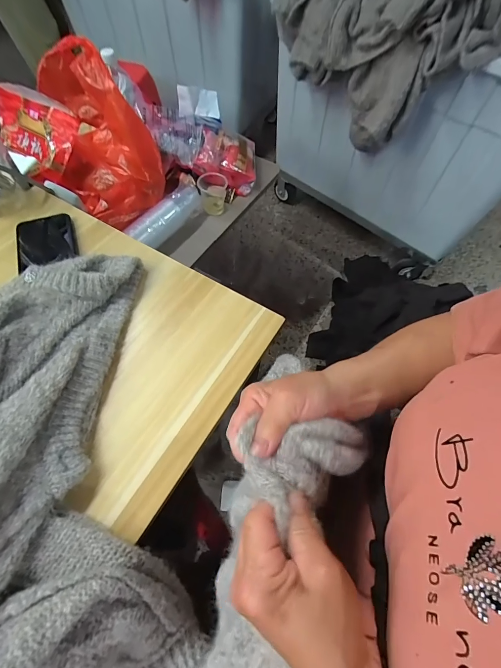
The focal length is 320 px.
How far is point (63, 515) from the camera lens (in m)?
0.301

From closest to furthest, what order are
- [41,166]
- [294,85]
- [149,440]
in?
[149,440] → [41,166] → [294,85]

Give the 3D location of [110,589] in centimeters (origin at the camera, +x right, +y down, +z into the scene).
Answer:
(-11.6, 21.1, 26.6)

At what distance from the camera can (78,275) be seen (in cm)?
40.1

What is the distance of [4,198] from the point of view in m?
0.521

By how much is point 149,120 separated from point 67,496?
798 mm

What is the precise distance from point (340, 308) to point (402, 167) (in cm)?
49.9

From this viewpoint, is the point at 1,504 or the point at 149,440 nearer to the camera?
the point at 1,504

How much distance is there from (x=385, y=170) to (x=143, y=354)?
1021mm

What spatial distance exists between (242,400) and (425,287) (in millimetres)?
975

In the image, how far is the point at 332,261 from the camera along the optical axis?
1.391 m

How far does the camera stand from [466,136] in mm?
860

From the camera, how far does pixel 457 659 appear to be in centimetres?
15.7

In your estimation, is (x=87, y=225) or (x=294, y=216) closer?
(x=87, y=225)

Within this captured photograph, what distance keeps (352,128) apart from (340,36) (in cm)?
21.9

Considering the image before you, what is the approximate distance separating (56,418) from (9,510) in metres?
0.085

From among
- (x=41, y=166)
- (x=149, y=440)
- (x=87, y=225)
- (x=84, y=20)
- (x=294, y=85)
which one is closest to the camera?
(x=149, y=440)

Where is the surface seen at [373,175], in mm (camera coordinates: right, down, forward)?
(414, -534, 1079)

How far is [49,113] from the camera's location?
1.945 feet

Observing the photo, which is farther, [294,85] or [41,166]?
[294,85]

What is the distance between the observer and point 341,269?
1373mm

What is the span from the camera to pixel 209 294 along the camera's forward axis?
45.0 cm

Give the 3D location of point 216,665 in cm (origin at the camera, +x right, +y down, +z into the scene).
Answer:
(-3.0, 28.5, 27.6)
